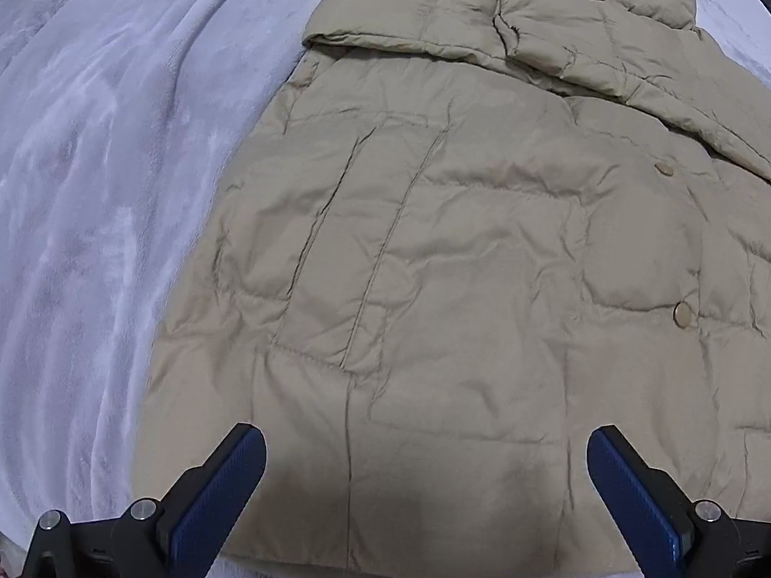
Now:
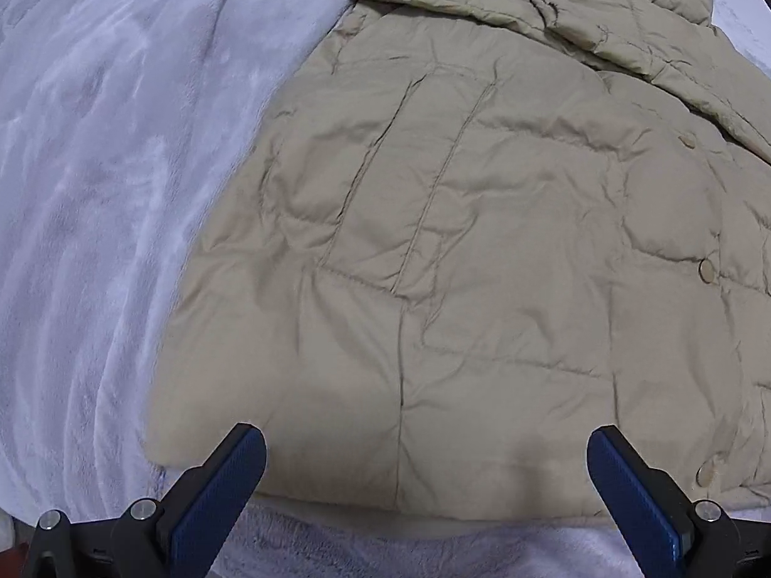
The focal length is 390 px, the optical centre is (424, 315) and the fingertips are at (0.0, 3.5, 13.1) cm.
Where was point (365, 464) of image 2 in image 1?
[319, 532]
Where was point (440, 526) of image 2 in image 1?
out of view
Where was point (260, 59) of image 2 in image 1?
[218, 120]
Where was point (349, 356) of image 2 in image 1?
[300, 434]
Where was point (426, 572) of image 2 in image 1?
out of view
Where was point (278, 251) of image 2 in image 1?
[234, 330]
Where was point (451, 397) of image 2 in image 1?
[397, 471]
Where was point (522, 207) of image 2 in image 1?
[471, 271]
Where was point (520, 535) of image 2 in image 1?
out of view
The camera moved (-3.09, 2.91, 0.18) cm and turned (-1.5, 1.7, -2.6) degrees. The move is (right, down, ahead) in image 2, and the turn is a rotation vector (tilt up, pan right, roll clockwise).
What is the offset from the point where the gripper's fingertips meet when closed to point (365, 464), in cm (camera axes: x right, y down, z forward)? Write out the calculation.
Match in image 1: (319, 532)
Lens distortion: too large to triangulate
Depth by eye ≈ 14.5 cm
Right of the camera ≈ -2.3 cm
Down from the camera ≈ 5.9 cm
From the fingertips = (right, down, depth) - fingertips = (-2.3, 5.9, 14.5) - (0.0, 3.5, 13.1) = (-2.3, 2.4, 1.4) cm
Would closing now pinch that exact spot? no
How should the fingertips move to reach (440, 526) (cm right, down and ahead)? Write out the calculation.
Match in image 1: out of view, so can't triangulate
Depth by eye ≈ 14.6 cm
Right of the camera ≈ 0.7 cm
Down from the camera ≈ 8.9 cm
From the fingertips = (right, down, depth) - fingertips = (0.7, 8.9, 14.6) - (0.0, 3.5, 13.1) = (0.7, 5.4, 1.5) cm
Would closing now pinch that exact spot? no
